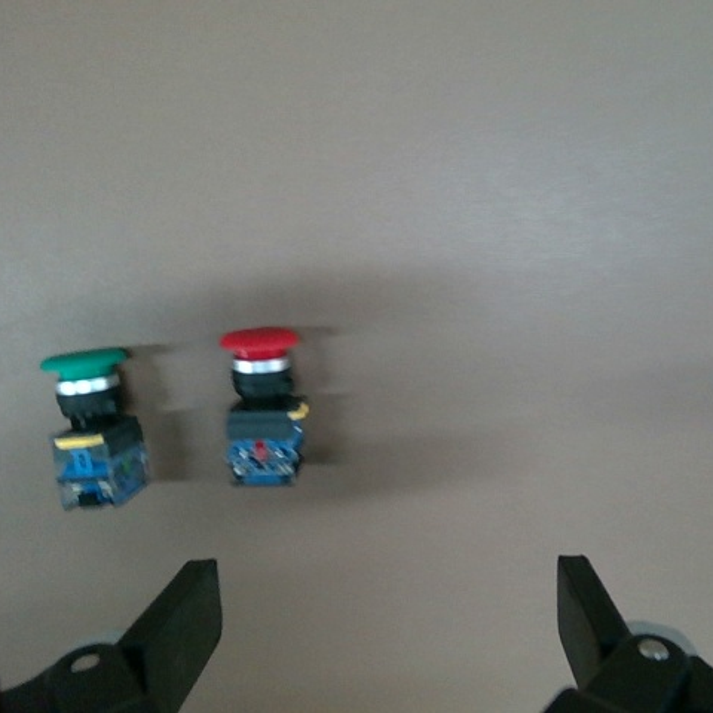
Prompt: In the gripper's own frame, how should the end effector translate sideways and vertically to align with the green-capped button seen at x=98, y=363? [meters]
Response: left by 0.154 meters, up by 0.043 meters

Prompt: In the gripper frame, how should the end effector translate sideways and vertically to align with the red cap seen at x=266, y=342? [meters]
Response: left by 0.068 meters, up by 0.053 meters

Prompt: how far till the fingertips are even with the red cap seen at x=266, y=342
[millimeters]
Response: approx. 131 millimeters

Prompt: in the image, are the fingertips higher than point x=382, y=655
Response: yes

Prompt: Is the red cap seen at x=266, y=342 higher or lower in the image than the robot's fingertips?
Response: higher

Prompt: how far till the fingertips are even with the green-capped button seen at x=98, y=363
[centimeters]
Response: approx. 13.3 centimeters

